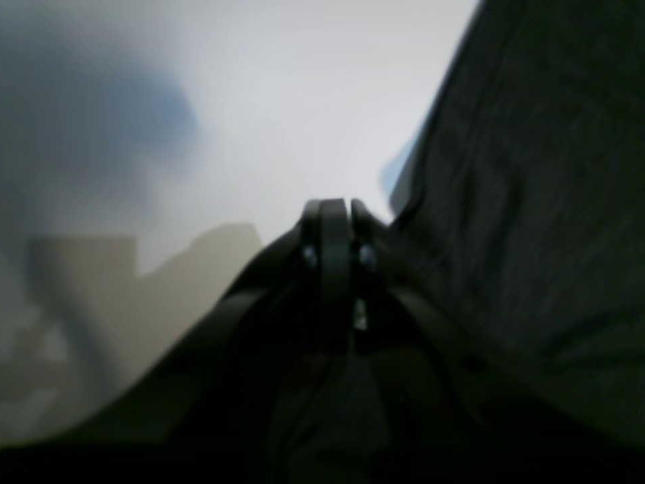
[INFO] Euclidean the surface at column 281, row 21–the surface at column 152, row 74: 71 mm
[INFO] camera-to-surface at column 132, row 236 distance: 187 mm
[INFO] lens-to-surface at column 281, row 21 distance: 187 mm
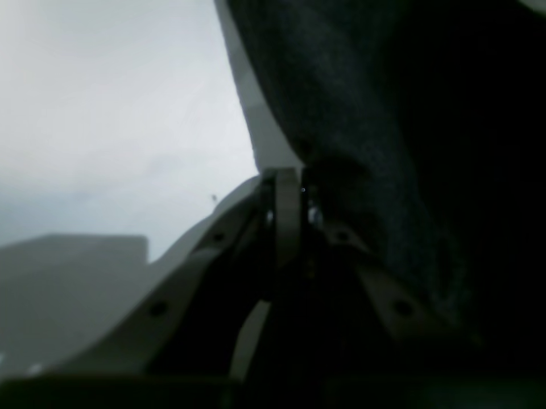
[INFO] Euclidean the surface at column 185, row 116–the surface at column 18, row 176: 52 mm
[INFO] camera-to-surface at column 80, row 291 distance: 101 mm
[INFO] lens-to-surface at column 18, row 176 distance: 95 mm
